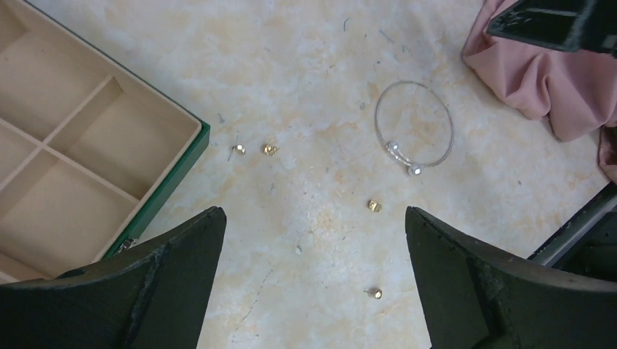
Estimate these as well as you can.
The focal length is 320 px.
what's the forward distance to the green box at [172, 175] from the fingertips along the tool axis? around 6.3cm
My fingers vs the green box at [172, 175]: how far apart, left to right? left by 10.2cm
